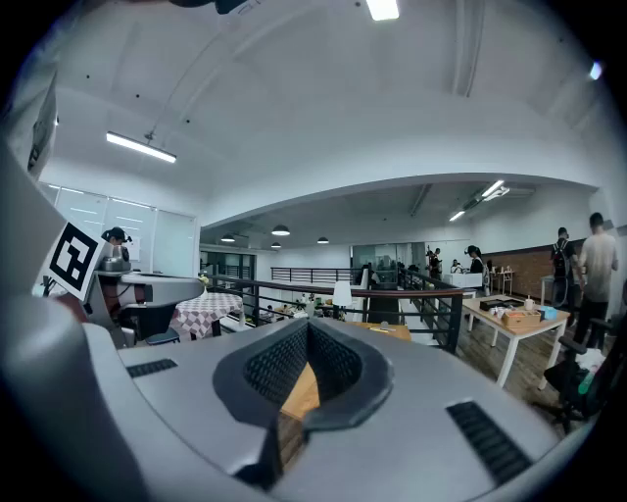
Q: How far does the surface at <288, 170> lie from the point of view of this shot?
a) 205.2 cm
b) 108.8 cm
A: a)
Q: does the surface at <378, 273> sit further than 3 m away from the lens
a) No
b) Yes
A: b)
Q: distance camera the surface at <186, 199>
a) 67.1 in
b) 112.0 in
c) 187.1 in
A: b)
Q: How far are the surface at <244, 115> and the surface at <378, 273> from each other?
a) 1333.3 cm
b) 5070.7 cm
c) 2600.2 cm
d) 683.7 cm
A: d)
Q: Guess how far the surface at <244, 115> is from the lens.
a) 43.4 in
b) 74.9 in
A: b)
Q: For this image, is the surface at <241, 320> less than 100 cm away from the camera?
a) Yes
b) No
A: b)
